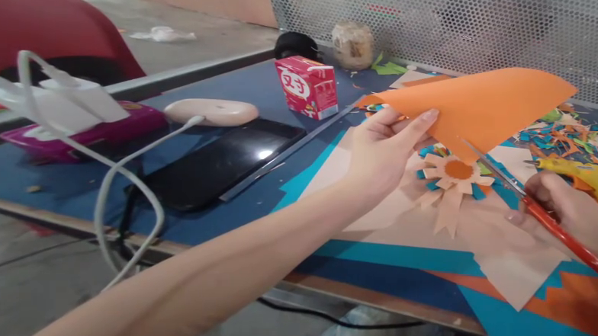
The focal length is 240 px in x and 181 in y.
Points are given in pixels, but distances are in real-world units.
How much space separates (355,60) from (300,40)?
11.4cm

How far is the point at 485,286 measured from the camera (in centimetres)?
19.7

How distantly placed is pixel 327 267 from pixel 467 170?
0.200 m

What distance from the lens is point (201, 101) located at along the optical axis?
44.1 centimetres

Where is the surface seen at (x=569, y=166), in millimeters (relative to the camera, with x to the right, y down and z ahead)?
(355, 16, 227)

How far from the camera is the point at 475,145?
184mm

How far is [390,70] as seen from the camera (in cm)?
53.8

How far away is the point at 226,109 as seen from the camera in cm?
42.5

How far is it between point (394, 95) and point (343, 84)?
12.96 inches

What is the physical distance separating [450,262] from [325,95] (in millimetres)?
327

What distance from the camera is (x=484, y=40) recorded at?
0.717 meters

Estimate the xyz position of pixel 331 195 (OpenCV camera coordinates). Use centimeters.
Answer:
(2.3, 2.9, 21.5)

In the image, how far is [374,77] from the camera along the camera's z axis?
0.519m

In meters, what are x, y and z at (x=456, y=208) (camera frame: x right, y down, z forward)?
(0.160, 0.071, 0.251)

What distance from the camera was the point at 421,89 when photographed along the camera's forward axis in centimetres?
19.2

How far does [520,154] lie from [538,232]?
0.219m

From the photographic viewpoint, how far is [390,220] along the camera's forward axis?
0.869 feet
